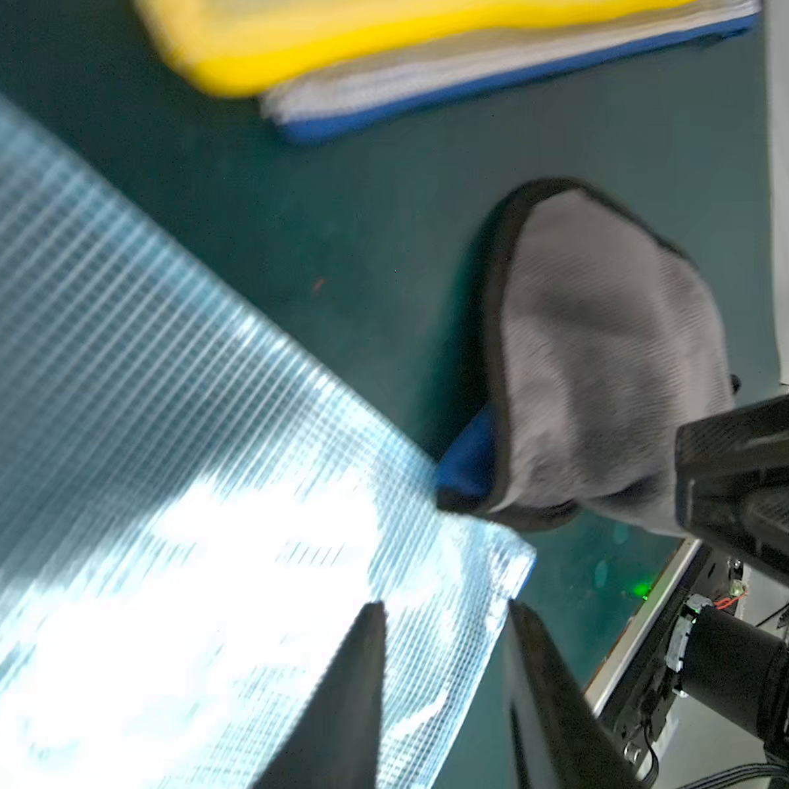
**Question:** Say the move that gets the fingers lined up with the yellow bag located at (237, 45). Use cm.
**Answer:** 5.0 centimetres left; 10.8 centimetres up.

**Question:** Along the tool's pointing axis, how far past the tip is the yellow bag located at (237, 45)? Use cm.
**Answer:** Approximately 6.2 centimetres.

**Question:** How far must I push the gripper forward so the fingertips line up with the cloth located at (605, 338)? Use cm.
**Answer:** Approximately 10.8 centimetres.

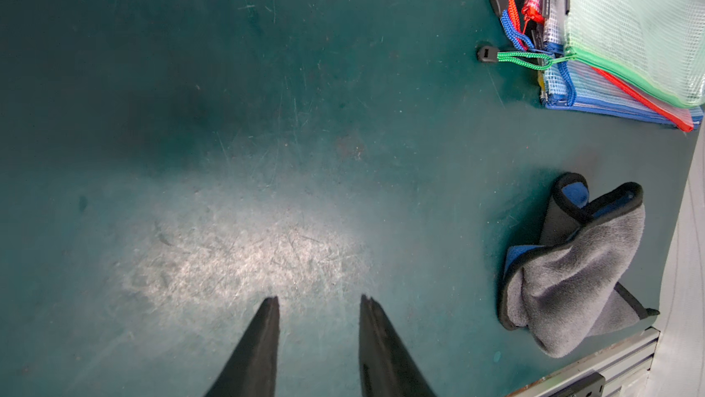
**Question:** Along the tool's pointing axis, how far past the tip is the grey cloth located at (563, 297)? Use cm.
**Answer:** Approximately 11.7 centimetres.

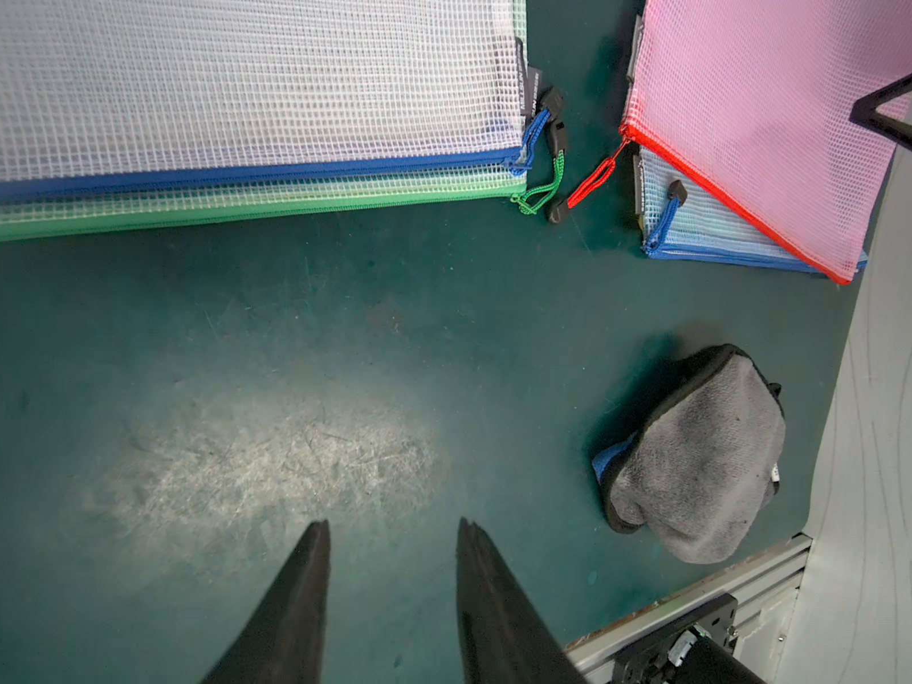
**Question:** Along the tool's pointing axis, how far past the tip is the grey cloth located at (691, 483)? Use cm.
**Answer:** Approximately 14.3 centimetres.

